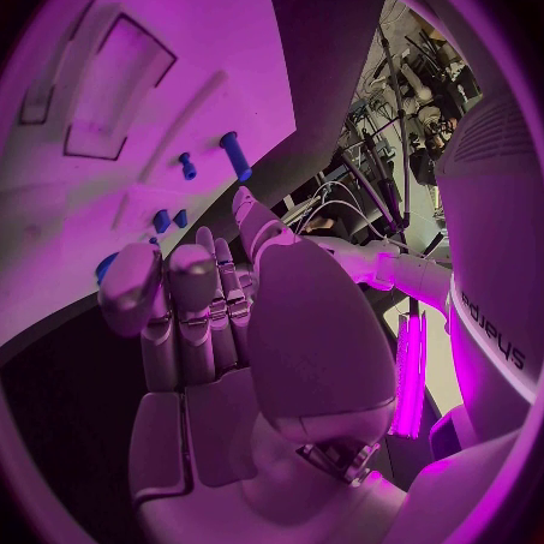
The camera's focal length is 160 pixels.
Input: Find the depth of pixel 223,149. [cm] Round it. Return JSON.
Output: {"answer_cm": 16}
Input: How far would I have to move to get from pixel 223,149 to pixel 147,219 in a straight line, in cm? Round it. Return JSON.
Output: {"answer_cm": 12}
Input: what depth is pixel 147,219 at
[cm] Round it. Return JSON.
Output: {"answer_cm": 17}
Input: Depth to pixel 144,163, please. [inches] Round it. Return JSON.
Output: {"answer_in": 4}
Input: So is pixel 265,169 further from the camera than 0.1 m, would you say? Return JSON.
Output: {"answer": true}
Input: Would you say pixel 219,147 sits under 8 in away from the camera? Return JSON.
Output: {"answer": true}
